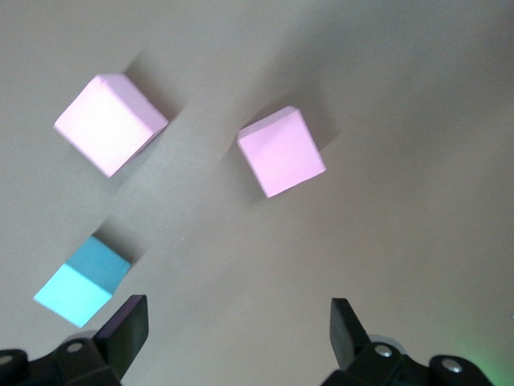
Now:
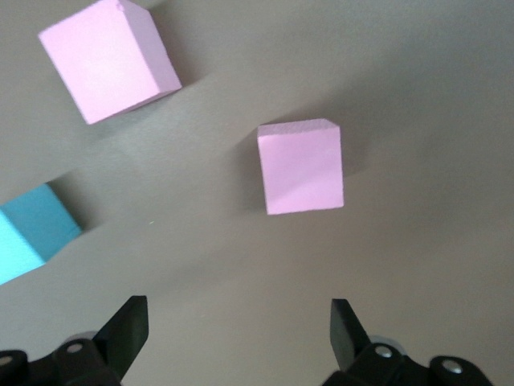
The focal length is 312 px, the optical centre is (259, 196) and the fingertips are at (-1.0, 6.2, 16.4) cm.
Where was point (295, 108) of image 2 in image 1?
[263, 106]
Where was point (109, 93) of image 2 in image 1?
[116, 148]
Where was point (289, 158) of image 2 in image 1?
[268, 148]
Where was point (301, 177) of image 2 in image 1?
[283, 159]
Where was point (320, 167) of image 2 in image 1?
[295, 146]
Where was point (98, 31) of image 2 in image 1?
[94, 105]
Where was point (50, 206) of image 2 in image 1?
[101, 251]
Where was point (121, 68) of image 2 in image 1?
[119, 126]
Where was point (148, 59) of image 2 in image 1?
[136, 110]
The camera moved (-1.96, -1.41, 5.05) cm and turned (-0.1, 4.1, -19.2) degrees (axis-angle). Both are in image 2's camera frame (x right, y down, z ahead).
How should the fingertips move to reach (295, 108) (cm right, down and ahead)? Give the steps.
Same point in image 1: (263, 106)
Lens distortion: small
Without the rotation = (263, 106) rotated by (0.1, -4.1, 19.2) degrees = (271, 108)
Parallax in x = 271 - 295 = -24 px
Pixels from centre = 271 - 259 = 12 px
Depth = (focal length * move right - pixels from centre * move ahead) / parallax = (312 * (-1.96) - 12 * 5.05) / (-24) = (-611.52 - 60.6) / (-24) = -672.12 / (-24) = 28.0 cm
Right of the camera = (x - centre x) * depth / focal length = (295 - 259) * 28.0 / 312 = 3.2 cm
Down from the camera = (y - centre y) * depth / focal length = (108 - 196) * 28.0 / 312 = -7.9 cm
Offset = (right, down, depth) - fingertips = (3.2, -7.9, 28.0) - (-1.0, 6.2, 16.4) = (4.2, -14.1, 11.6) cm
Between the fingers? no
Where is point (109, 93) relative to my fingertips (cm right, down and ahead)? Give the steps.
Same point in image 1: (116, 148)
Lens distortion: small
Without the rotation = (116, 148) rotated by (0.1, -4.1, 19.2) degrees = (113, 96)
Parallax in x = 113 - 109 = 4 px, too small to triangulate
Depth by eye: about 21.5 cm
Right of the camera = (x - centre x) * depth / focal length = (109 - 259) * 21.5 / 312 = -10.3 cm
Down from the camera = (y - centre y) * depth / focal length = (93 - 196) * 21.5 / 312 = -7.1 cm
Offset = (right, down, depth) - fingertips = (-10.3, -7.1, 21.5) - (-1.0, 6.2, 16.4) = (-9.3, -13.3, 5.1) cm
Between the fingers? no
